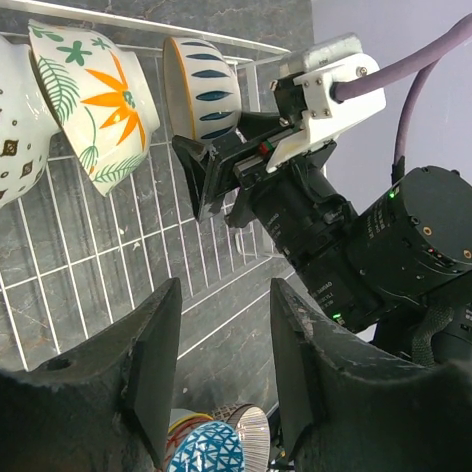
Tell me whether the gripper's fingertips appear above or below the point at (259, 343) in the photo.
Above.
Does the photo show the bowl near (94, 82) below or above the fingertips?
Above.
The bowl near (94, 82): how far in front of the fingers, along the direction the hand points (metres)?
Approx. 0.127 m.
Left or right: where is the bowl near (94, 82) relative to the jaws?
Left.
